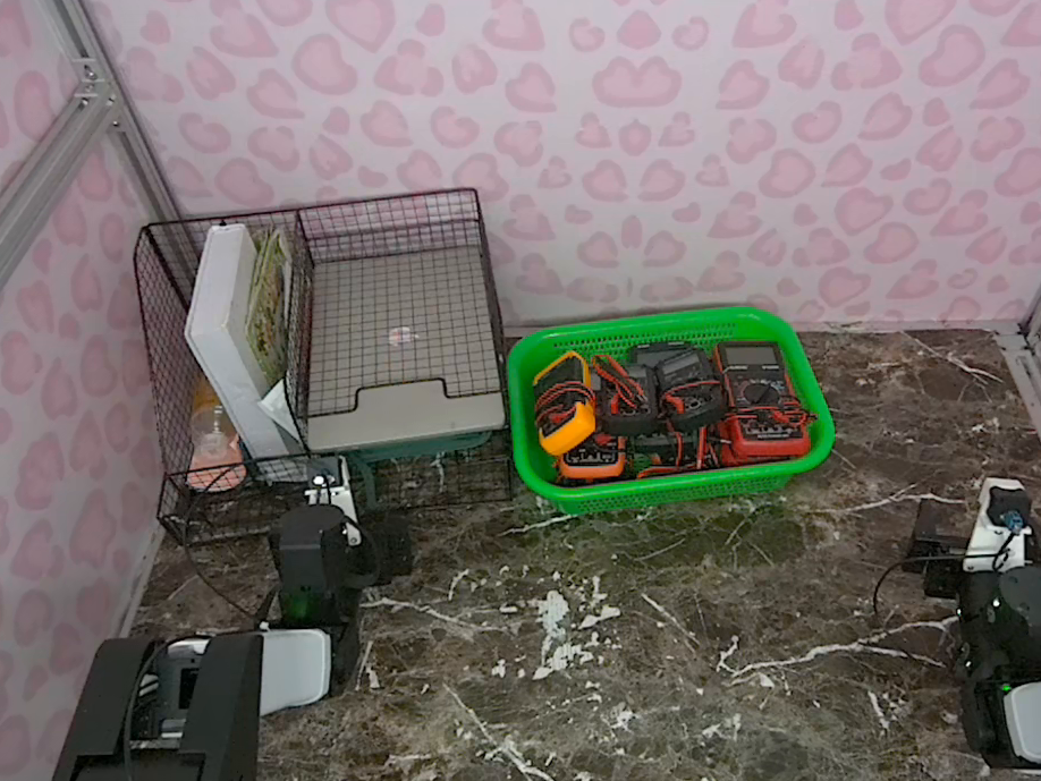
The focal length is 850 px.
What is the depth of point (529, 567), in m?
0.992
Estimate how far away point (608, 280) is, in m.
1.210
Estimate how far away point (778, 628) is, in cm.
94.2
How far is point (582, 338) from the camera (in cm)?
111.5
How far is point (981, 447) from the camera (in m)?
1.100
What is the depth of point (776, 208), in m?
1.114
